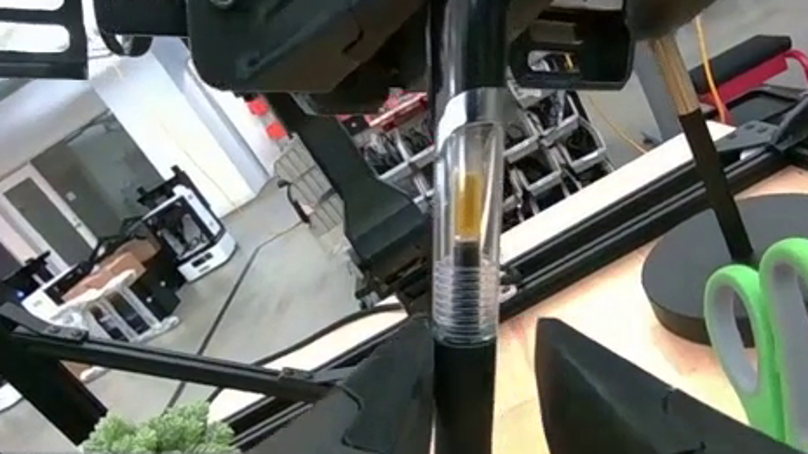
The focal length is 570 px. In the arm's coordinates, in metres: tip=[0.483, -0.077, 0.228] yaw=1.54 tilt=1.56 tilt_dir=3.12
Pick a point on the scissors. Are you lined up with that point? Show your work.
Scissors: at (777, 388)
Spot straight below the gripper: below the picture
Offset right in the picture ≈ 0.063 m
Offset up in the picture ≈ 0.060 m
Picture right, in the arm's axes = (cos(yaw), sin(yaw)) = (cos(1.54), sin(1.54)) = (0.031, 1.000)
Picture up, in the arm's axes = (-sin(yaw), cos(yaw)) = (-1.000, 0.031)
Move = offset right × picture right + offset up × picture up = 0.063 × (0.031, 1.000) + 0.060 × (-1.000, 0.031) = (-0.058, 0.065) m
Goal = tip + move = (0.483, -0.077) + (-0.058, 0.065) = (0.425, -0.012) m
Distance to move = √((-0.058)² + 0.065²) = 0.087 m
Lined up (within 0.02 m)? 0.087 ≥ 0.02, so no
